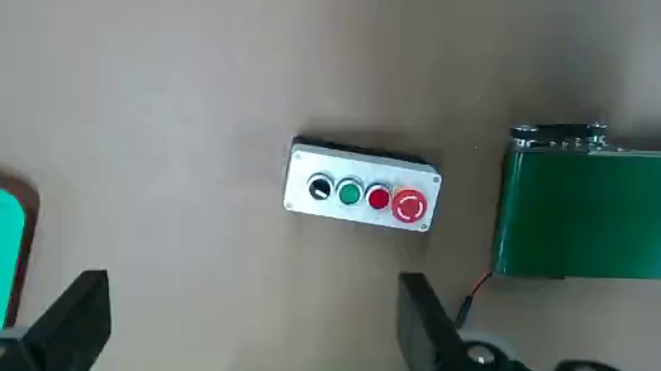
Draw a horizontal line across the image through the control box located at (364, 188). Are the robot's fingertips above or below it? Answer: The robot's fingertips appear below the control box located at (364, 188) in the image.
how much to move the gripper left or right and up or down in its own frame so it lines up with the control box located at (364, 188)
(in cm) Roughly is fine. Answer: The gripper should go 9 centimetres right and 7 centimetres down.
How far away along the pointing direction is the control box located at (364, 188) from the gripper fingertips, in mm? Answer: Around 393 millimetres to go.
